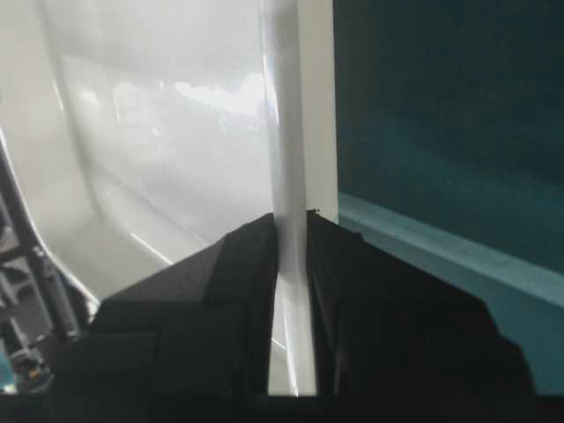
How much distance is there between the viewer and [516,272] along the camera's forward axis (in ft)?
0.612

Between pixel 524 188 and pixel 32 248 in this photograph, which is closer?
pixel 524 188

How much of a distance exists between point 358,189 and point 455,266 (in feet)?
0.159

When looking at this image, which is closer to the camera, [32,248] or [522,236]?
[522,236]

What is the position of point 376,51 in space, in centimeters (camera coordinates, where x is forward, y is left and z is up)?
(19.3, -3.3, 5.7)

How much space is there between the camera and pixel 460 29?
16.6 cm

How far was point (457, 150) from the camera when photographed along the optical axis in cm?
18.5

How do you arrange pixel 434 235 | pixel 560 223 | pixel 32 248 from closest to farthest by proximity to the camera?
pixel 560 223 → pixel 434 235 → pixel 32 248

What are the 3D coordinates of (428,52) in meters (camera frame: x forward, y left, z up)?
(0.178, -0.047, 0.052)

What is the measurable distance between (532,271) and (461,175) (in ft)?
0.124

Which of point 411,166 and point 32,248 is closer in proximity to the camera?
point 411,166

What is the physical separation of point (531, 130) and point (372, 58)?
0.198 ft

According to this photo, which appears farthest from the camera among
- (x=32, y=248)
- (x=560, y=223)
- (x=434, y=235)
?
(x=32, y=248)

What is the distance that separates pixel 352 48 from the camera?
0.201 m

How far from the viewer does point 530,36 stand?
15.1 cm

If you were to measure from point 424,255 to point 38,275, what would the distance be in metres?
0.720

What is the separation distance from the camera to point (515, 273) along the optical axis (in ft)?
0.613

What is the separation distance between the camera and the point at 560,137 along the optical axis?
0.156 metres

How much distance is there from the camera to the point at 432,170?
197mm

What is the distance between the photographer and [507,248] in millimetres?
185

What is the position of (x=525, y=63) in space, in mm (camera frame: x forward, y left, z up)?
(155, -67, 43)

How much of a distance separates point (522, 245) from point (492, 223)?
12 mm

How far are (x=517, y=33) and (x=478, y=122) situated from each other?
0.096ft
